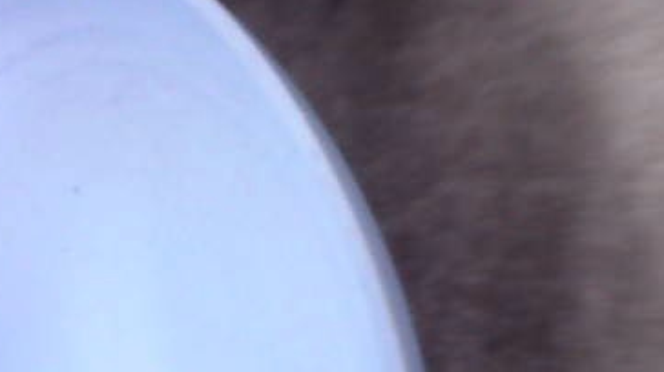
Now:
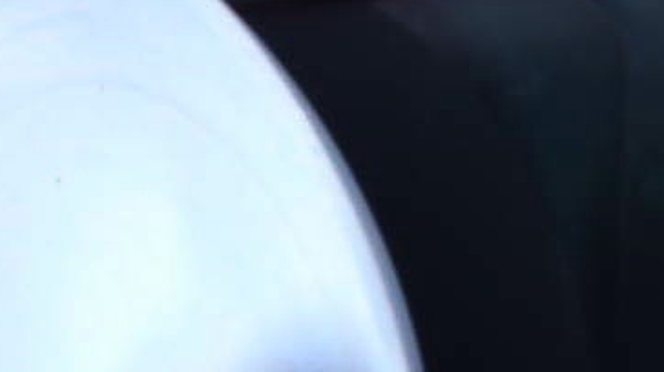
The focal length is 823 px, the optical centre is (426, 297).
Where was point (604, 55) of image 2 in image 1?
out of view
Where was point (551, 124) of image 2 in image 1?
out of view
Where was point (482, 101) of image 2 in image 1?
out of view
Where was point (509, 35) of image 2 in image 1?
out of view
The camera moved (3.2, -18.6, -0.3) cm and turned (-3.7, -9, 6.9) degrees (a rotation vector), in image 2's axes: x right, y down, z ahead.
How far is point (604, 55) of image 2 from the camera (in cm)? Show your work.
Match in image 1: out of view, so can't triangulate
Estimated depth: about 10.9 cm
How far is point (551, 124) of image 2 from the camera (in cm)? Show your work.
Match in image 1: out of view, so can't triangulate
Estimated depth: about 11.4 cm
